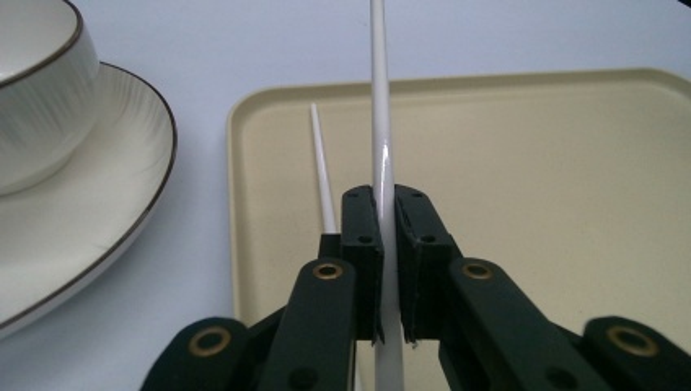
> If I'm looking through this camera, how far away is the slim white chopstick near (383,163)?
approximately 10.7 cm
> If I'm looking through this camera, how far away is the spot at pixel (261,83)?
approximately 25.9 cm
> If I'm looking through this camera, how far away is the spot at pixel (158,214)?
approximately 18.0 cm
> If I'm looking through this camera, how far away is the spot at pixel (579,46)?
approximately 34.7 cm
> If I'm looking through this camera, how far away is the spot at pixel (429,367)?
approximately 14.1 cm
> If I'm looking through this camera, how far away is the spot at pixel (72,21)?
approximately 16.3 cm
